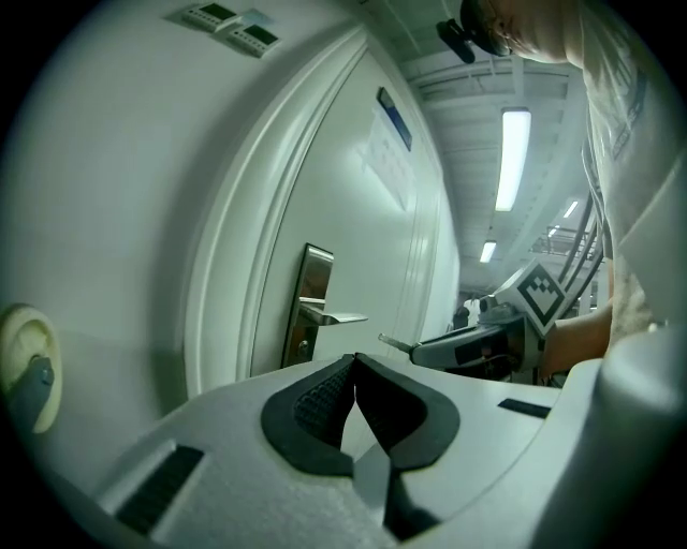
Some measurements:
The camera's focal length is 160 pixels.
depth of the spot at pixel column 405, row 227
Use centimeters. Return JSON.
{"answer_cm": 61.4}
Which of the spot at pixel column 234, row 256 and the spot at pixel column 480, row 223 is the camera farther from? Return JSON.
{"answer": "spot at pixel column 480, row 223"}
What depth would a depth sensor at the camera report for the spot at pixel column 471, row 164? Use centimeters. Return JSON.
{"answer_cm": 118.8}
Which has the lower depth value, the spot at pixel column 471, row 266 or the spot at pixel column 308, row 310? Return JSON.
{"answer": "spot at pixel column 308, row 310"}
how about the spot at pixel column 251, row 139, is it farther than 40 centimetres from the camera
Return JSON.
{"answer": false}
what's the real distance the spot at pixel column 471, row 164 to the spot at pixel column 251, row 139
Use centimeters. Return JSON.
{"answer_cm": 194.5}
